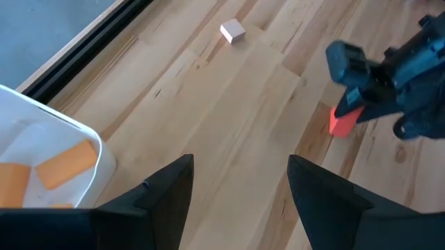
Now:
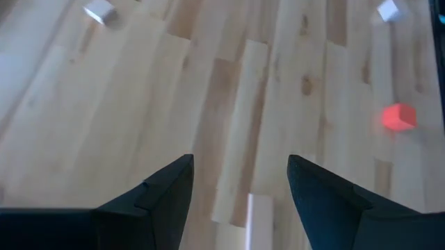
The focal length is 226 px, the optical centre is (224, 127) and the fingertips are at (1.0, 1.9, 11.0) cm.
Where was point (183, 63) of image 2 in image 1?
[290, 96]
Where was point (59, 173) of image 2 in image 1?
[162, 163]
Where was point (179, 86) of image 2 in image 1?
[282, 116]
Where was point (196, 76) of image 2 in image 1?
[299, 112]
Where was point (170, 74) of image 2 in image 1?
[276, 103]
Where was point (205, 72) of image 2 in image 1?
[307, 111]
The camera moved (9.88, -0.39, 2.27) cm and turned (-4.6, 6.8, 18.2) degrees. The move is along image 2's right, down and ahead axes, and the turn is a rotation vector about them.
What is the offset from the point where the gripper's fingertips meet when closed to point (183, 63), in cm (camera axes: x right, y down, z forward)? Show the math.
Same point in image 1: (290, 96)
Lens distortion: small
With the camera's turn undone = (290, 96) rotated by (4.6, -6.8, -18.2) degrees = (247, 64)
Disparity in x = 247 − 183 = 64 px
Pixels from centre = 247 − 224 = 23 px
Depth = (focal length × move right − pixels from centre × move ahead) ÷ disparity = (226 × 9.88 − 23 × 2.27) ÷ 64 = (2232.88 − 52.21) ÷ 64 = 2180.67 ÷ 64 = 34.1 cm
Right of the camera = (x − centre x) × depth ÷ focal length = (183 − 224) × 34.1 ÷ 226 = -6.2 cm
Down from the camera = (y − centre y) × depth ÷ focal length = (63 − 127) × 34.1 ÷ 226 = -9.7 cm
Offset = (right, down, depth) − fingertips = (-6.2, -9.7, 34.1) − (1.0, 1.9, 11.0) = (-7.2, -11.6, 23.1) cm
Between the fingers? no
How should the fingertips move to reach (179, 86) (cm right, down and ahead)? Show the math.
Same point in image 1: (282, 116)
Lens distortion: small
With the camera's turn undone = (282, 116) rotated by (4.6, -6.8, -18.2) degrees = (246, 85)
Disparity in x = 246 − 179 = 67 px
Pixels from centre = 246 − 224 = 22 px
Depth = (focal length × move right − pixels from centre × move ahead) ÷ disparity = (226 × 9.88 − 22 × 2.27) ÷ 67 = (2232.88 − 49.94) ÷ 67 = 2182.94 ÷ 67 = 32.6 cm
Right of the camera = (x − centre x) × depth ÷ focal length = (179 − 224) × 32.6 ÷ 226 = -6.5 cm
Down from the camera = (y − centre y) × depth ÷ focal length = (86 − 127) × 32.6 ÷ 226 = -5.9 cm
Offset = (right, down, depth) − fingertips = (-6.5, -5.9, 32.6) − (1.0, 1.9, 11.0) = (-7.5, -7.8, 21.6) cm
Between the fingers? no
